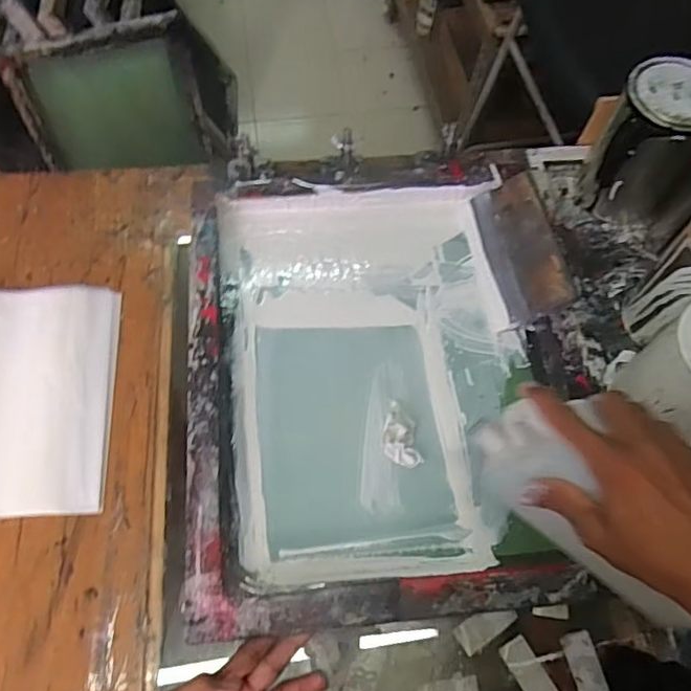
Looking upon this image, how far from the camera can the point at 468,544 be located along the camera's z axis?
20.89 inches

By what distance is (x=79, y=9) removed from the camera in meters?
1.32

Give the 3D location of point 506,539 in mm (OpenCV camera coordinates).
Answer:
(147, 178, 530)

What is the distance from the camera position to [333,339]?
63.4 centimetres

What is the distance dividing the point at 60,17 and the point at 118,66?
13.7cm

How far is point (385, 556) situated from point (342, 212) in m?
0.41

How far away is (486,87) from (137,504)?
107.8 centimetres

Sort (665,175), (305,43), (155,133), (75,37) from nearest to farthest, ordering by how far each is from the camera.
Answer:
(665,175) → (75,37) → (155,133) → (305,43)

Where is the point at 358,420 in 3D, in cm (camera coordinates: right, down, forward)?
(1.3, 7.6, 59.0)

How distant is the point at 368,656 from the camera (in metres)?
0.51

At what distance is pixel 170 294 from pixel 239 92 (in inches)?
53.44

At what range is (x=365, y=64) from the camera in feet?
6.35

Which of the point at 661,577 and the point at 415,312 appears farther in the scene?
the point at 415,312

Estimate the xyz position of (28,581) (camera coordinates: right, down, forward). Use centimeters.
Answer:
(-29.3, 21.8, 52.2)

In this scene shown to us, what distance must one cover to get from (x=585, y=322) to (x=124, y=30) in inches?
45.52

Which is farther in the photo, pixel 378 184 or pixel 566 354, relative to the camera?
pixel 378 184

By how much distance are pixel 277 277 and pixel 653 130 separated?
0.42 meters

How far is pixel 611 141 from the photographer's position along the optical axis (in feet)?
2.21

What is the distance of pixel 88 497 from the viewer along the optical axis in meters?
0.56

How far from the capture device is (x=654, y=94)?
630 millimetres

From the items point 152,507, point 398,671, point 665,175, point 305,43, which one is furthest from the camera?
point 305,43

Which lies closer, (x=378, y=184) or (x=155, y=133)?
(x=378, y=184)

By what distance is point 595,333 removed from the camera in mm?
668
